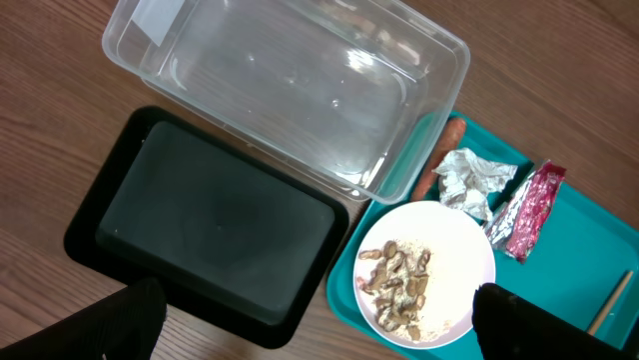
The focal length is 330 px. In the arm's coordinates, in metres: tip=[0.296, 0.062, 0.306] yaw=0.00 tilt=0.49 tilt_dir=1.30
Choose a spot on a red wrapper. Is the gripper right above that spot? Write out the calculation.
Red wrapper: at (513, 229)
Spot straight below the gripper: (283, 211)
Error right in the image: about 0.287 m
Error up in the image: about -0.019 m
Image right, in the arm's axes = (cos(yaw), sin(yaw)) = (cos(0.00), sin(0.00)) = (1.000, 0.000)
Image up, in the arm's axes = (-sin(yaw), cos(yaw)) = (0.000, 1.000)
Move = error right * image right + error up * image up = 0.287 * (1.000, 0.000) + (-0.019) * (0.000, 1.000) = (0.287, -0.019) m
Target = tip + move = (0.296, 0.062) + (0.287, -0.019) = (0.583, 0.043) m
Length of the move = sqrt(0.287^2 + (-0.019)^2) = 0.288 m
Lined up (within 0.02 m)? 0.288 >= 0.02, so no
